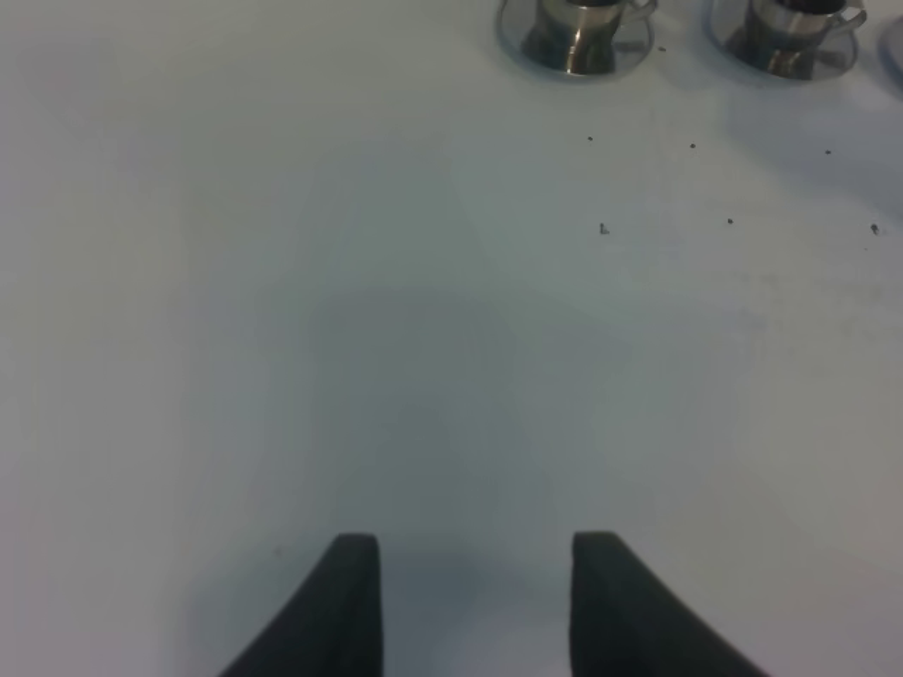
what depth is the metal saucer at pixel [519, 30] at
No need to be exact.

0.50m.

